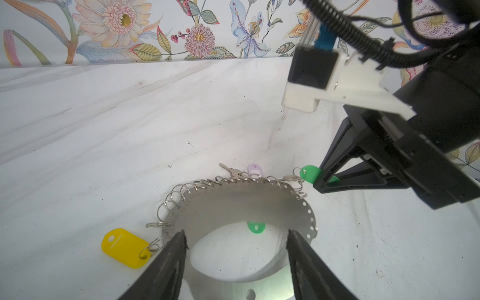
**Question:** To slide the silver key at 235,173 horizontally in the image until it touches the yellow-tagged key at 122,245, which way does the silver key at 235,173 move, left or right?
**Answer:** Left

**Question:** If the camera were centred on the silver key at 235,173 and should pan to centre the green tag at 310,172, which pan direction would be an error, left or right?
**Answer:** Left

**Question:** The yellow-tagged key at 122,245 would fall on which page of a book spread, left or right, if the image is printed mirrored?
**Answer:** Right

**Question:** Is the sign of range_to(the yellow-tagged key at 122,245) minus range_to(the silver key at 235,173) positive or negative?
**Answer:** Negative

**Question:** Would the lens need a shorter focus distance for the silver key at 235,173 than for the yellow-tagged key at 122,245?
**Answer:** No

